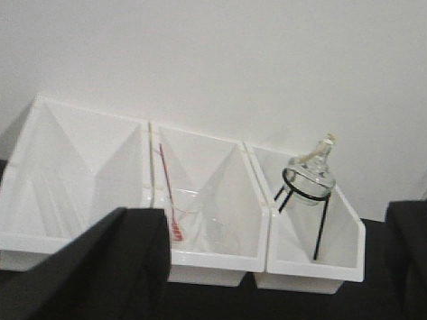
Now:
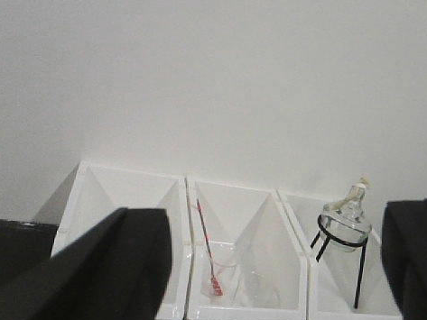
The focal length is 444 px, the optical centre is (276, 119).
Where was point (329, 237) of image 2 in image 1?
[292, 190]
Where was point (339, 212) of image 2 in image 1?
[305, 166]
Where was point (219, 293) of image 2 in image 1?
[180, 238]
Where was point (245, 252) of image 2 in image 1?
[208, 201]
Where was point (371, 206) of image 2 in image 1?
[336, 162]
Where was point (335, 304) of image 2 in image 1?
[294, 254]
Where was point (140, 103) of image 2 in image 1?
[103, 38]
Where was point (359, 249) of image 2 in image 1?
[322, 203]
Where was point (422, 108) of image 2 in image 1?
[397, 69]
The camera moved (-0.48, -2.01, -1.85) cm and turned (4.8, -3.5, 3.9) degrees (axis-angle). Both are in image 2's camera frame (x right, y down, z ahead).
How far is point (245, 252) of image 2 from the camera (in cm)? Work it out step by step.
In image 1: (208, 201)
Lens distortion: small
Without the rotation = (208, 201) rotated by (-4.8, 3.5, -3.9) degrees = (242, 243)
Disparity in y = 243 − 252 = -9 px, too small to triangulate
Estimated depth ≈ 74.7 cm
